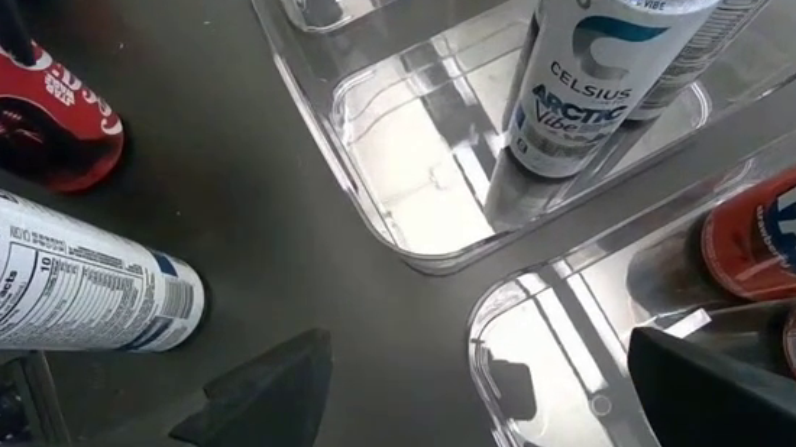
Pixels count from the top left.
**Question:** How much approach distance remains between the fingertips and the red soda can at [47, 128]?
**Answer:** 0.15 m from the fingertips.

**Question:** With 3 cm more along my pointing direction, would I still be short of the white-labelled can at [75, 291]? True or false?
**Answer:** True

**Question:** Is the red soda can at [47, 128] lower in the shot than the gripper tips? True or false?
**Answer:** False.

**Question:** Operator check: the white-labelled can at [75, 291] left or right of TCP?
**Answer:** I'd say left.

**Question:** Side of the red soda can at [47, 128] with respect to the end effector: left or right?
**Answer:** Left!

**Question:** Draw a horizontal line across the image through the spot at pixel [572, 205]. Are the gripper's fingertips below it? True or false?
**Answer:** True.

